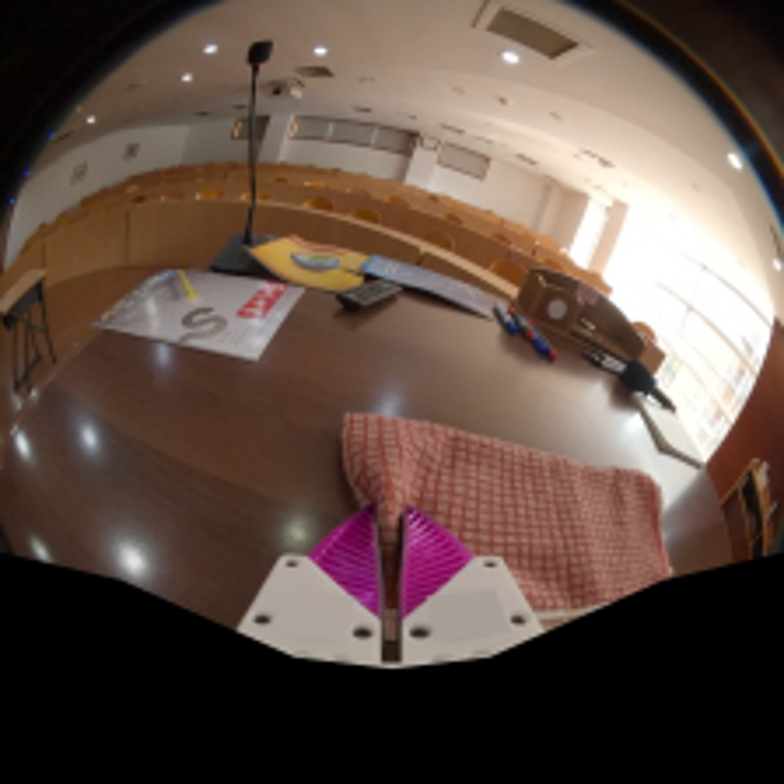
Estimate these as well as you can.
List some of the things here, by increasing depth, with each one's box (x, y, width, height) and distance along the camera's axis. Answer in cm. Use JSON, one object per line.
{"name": "black gooseneck microphone", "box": [210, 42, 63, 238], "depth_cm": 44.3}
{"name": "black remote control", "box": [336, 280, 66, 32], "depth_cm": 47.1}
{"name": "blue booklet", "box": [360, 256, 137, 62], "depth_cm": 63.1}
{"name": "wooden chair", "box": [424, 231, 31, 21], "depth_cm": 240.1}
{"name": "wooden chair", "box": [490, 259, 38, 28], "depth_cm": 241.6}

